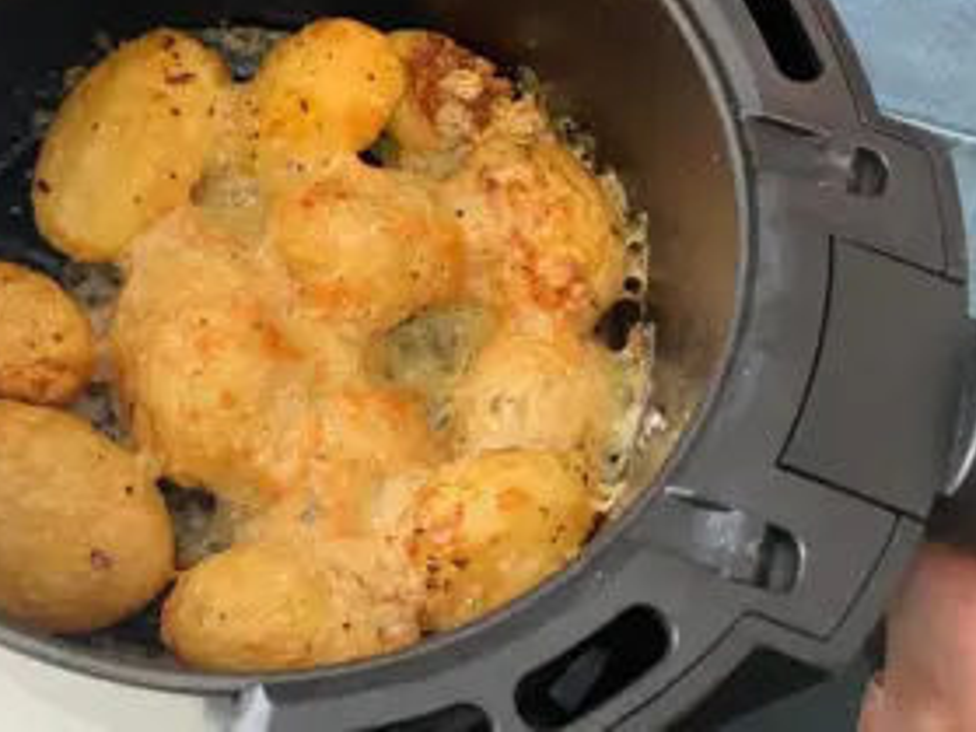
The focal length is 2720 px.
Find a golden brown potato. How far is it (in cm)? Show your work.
Position in the image: (208, 366)
Edges: (166, 218), (250, 502)
Size in pixels = √((250 - 166)² + (502 - 218)²) = 296 px
True size ≈ 6.5 cm
Depth = focal length × true size / size in pixels = 2720 × 6.5 / 296 = 59.7 cm
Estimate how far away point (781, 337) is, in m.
0.520
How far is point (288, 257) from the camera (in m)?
0.616
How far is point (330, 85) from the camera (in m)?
0.622
